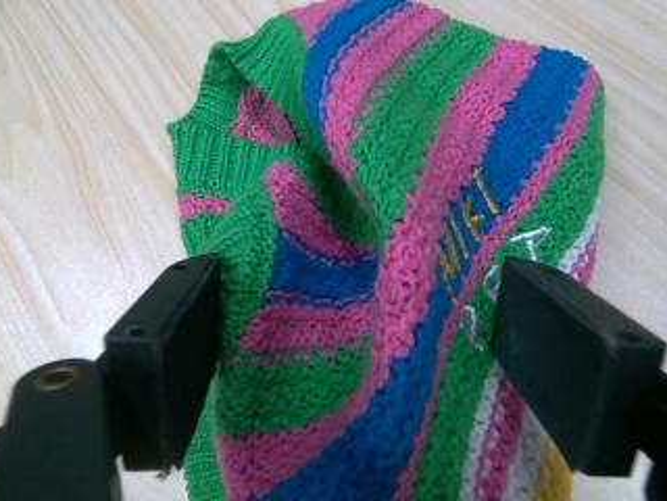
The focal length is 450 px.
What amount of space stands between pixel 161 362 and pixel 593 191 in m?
0.096

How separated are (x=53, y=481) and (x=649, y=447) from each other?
7.5 cm

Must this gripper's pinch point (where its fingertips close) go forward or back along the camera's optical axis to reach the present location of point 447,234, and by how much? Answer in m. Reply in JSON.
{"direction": "back", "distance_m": 0.025}

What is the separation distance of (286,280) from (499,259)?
0.044 metres

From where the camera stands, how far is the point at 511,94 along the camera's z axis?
0.113 meters

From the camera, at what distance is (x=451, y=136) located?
0.099 meters

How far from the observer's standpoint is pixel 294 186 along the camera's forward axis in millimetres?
101

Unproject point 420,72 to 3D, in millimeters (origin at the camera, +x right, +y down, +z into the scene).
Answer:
(21, -42, 109)

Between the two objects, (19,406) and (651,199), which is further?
(651,199)

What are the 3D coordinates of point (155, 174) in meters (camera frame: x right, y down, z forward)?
(-0.067, -0.029, 0.168)

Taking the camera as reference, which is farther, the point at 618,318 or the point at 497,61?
the point at 497,61

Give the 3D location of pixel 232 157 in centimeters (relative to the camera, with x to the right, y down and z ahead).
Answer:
(-3.2, -2.9, 14.2)

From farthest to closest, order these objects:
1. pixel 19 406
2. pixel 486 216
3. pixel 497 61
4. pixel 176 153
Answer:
1. pixel 176 153
2. pixel 497 61
3. pixel 486 216
4. pixel 19 406

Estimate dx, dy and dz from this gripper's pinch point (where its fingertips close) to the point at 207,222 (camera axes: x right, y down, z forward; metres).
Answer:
(-0.040, -0.015, 0.015)

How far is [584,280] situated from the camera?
100mm

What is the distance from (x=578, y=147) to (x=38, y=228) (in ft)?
0.598

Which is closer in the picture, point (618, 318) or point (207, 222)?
point (618, 318)

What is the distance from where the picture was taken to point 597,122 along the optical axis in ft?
0.368

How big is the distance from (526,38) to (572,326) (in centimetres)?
12.9

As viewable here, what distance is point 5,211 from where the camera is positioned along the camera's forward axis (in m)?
0.174

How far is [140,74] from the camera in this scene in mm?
184

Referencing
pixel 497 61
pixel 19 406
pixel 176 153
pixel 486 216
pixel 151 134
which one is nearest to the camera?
pixel 19 406

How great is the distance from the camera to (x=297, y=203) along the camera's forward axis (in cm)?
10.0

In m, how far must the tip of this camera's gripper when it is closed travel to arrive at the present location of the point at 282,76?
0.059

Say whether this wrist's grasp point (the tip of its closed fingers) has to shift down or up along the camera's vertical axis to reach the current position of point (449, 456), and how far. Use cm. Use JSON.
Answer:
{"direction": "down", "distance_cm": 3.2}

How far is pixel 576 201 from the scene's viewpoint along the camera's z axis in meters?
0.101

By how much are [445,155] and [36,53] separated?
0.200 meters
